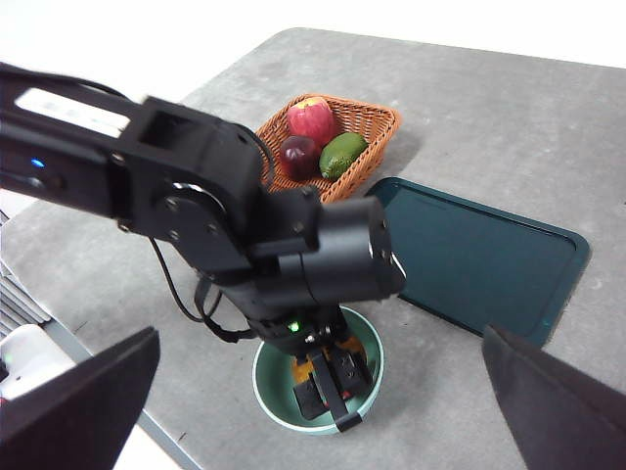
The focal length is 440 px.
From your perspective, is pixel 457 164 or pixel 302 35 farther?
pixel 302 35

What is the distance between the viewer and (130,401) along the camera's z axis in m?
0.11

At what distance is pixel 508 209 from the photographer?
0.54 metres

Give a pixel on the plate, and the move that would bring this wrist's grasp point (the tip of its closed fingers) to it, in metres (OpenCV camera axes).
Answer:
[478,258], offset (0.175, -0.002, 0.370)

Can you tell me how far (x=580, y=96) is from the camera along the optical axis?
2.130 feet

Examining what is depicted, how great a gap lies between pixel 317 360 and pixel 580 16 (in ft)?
2.19

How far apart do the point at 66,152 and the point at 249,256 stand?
0.335ft

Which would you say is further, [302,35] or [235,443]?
[302,35]

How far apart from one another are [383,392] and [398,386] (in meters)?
0.01

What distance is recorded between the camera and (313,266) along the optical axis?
25.1 centimetres

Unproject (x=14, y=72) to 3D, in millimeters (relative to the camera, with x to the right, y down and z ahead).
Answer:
(-145, -76, 208)

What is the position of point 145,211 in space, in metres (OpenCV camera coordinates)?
(-0.090, -0.012, 0.226)

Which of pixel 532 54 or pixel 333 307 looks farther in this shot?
pixel 532 54

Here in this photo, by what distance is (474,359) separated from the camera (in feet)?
1.39

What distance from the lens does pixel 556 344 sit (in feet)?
1.37

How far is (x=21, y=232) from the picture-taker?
2.320 ft

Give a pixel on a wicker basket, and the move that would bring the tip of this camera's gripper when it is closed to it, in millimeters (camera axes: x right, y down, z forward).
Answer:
[367,121], offset (66, -192, 518)

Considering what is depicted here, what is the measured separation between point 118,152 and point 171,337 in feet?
1.18

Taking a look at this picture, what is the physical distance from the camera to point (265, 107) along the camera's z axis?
32.01 inches
